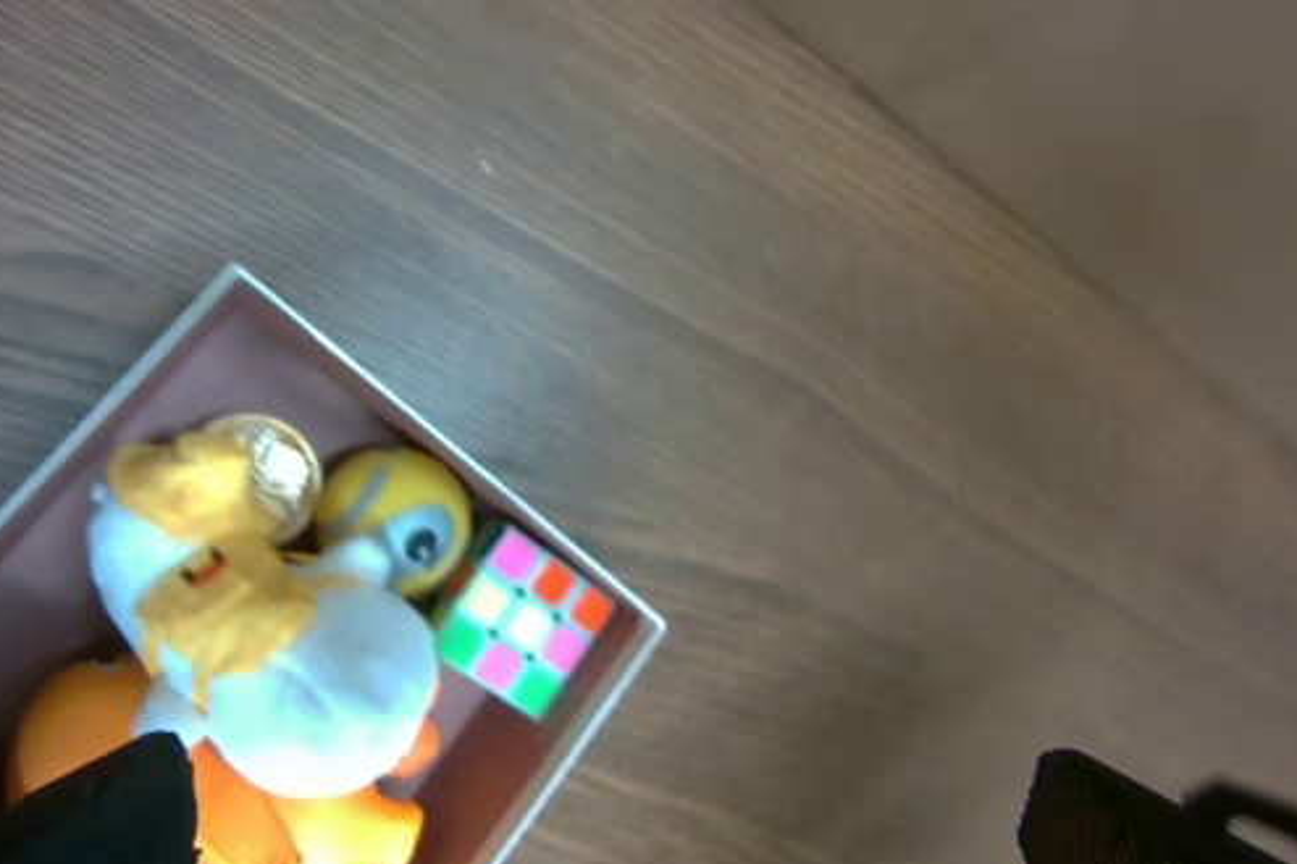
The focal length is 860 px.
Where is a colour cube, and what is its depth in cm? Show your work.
Location: (521, 615)
Endpoints: (454, 578), (579, 661)
Size in the image = sqrt((579 - 454)^2 + (661 - 578)^2) = 150 px
Actual size: about 6.0 cm
Distance from the camera = focal length * actual size / size in the image = 860 * 6.0 / 150 = 34.4 cm
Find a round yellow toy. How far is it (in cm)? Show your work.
Location: (392, 500)
Endpoints: (332, 474), (460, 552)
Size in the image = sqrt((460 - 332)^2 + (552 - 474)^2) = 150 px
Actual size: about 5.5 cm
Distance from the camera = focal length * actual size / size in the image = 860 * 5.5 / 150 = 31.5 cm
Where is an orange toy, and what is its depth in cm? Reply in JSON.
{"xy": [292, 849], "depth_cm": 28.9}
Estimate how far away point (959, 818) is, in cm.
51.0
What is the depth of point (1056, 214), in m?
0.48
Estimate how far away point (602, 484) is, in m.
0.40
